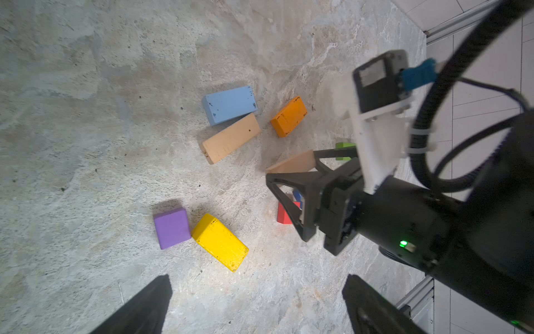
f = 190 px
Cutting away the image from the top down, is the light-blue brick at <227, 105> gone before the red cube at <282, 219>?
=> yes
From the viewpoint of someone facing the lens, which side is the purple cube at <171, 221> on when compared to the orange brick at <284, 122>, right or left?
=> right
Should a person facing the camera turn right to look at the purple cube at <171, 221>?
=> yes
